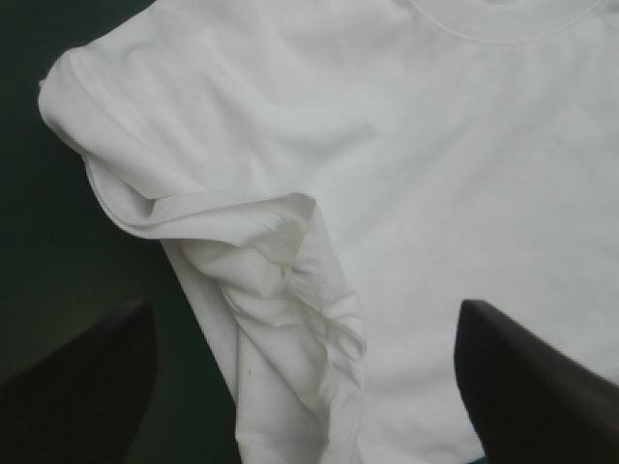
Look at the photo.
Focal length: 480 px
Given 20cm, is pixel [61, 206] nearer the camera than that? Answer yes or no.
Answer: no
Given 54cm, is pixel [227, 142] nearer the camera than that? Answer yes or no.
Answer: yes
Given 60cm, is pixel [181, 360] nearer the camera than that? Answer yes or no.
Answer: yes
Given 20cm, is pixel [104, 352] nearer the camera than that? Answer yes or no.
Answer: yes
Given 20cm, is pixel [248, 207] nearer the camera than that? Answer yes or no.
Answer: no
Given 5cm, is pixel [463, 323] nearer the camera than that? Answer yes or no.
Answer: no
